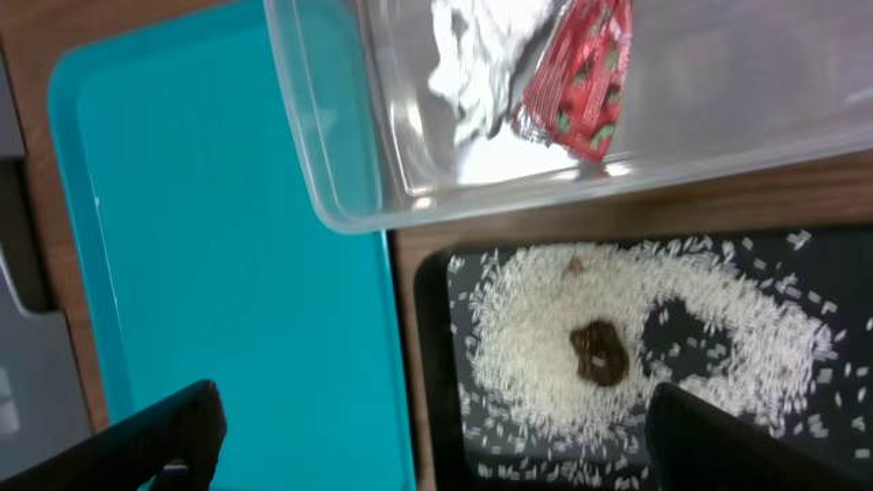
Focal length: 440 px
the black tray at [832, 263] sideways distance from gripper = 219 mm right
approach-axis distance from the gripper tips to the black tray at [832, 263] = 144 mm
